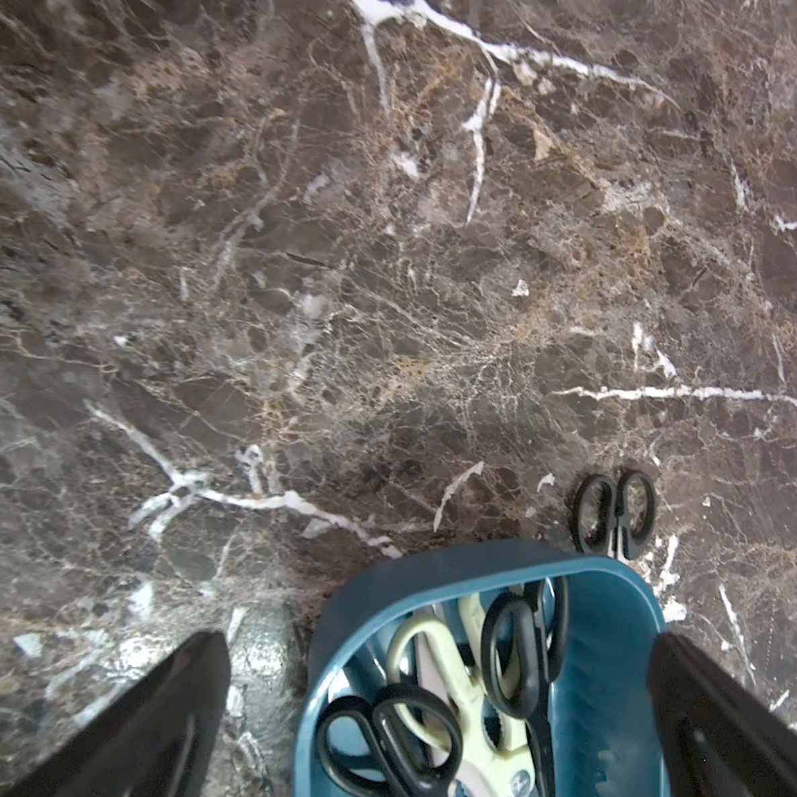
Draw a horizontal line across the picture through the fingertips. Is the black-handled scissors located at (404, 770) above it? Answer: no
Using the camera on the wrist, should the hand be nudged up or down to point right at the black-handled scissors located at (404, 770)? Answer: down
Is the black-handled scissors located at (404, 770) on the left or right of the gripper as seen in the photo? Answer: left
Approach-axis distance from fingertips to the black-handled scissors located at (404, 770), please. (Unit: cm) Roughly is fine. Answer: 5
